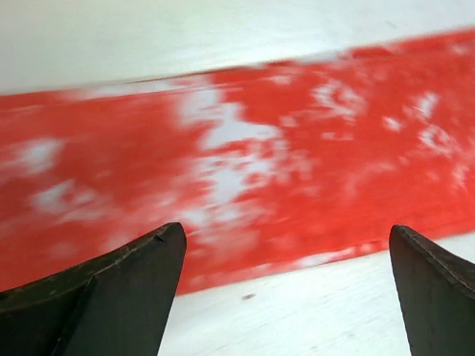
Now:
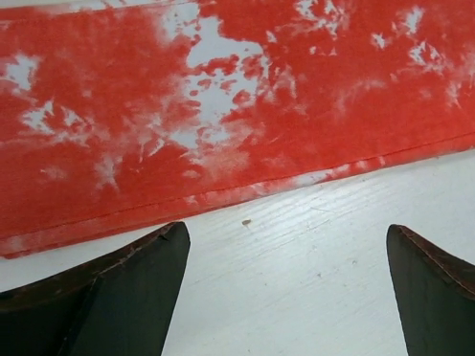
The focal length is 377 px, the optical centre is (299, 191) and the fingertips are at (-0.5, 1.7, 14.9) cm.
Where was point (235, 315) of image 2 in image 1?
out of view
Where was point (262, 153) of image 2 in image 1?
[271, 232]
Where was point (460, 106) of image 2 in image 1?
[465, 189]
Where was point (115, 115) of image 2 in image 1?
[128, 194]
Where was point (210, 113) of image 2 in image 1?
[222, 193]
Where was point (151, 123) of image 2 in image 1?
[163, 202]
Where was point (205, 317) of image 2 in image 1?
out of view
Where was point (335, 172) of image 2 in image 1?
[340, 253]
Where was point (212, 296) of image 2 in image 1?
out of view
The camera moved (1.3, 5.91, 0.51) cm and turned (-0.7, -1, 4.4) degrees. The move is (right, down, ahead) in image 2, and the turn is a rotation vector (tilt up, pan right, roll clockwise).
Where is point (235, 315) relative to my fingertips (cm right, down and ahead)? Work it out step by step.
Same point in image 1: out of view, so can't triangulate
Depth ≈ 30.0 cm
Right of the camera = (x - centre x) * depth / focal length = (235 - 299) * 30.0 / 377 = -5.1 cm
Down from the camera = (y - centre y) * depth / focal length = (315 - 191) * 30.0 / 377 = 9.9 cm
Offset = (right, down, depth) - fingertips = (-5.1, 9.9, 30.0) - (-0.5, 1.7, 14.9) = (-4.6, 8.2, 15.1) cm
Would closing now pinch that exact spot? no
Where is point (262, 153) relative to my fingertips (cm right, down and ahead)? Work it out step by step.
Same point in image 1: (271, 232)
Lens distortion: small
Without the rotation = (271, 232) rotated by (0.7, 1, -4.4) degrees = (281, 229)
Parallax in y = 229 - 153 = 76 px
Pixels from centre = 229 - 191 = 38 px
Depth = (focal length * move down - pixels from centre * move ahead) / parallax = (377 * 5.91 - 38 * 0.51) / 76 = (2228.07 - 19.38) / 76 = 2208.69 / 76 = 29.1 cm
Right of the camera = (x - centre x) * depth / focal length = (262 - 299) * 29.1 / 377 = -2.9 cm
Down from the camera = (y - centre y) * depth / focal length = (153 - 191) * 29.1 / 377 = -2.9 cm
Offset = (right, down, depth) - fingertips = (-2.9, -2.9, 29.1) - (-0.5, 1.7, 14.9) = (-2.4, -4.6, 14.2) cm
Would closing now pinch that exact spot? no
